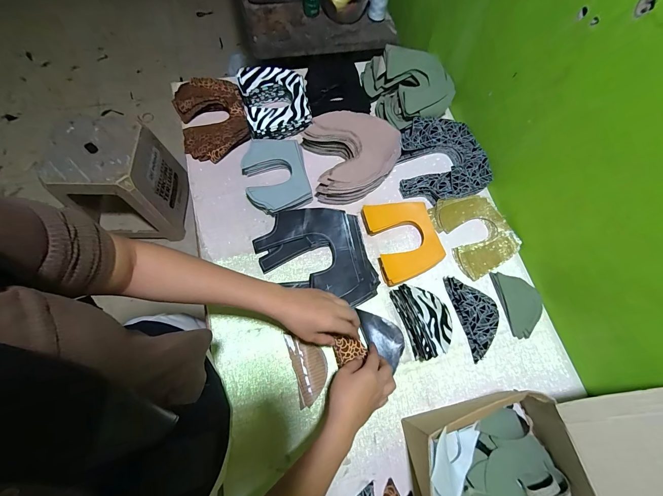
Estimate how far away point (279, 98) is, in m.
0.604
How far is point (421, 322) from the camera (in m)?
0.467
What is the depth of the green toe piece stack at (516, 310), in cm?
54.9
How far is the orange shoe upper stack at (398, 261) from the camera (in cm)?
56.6
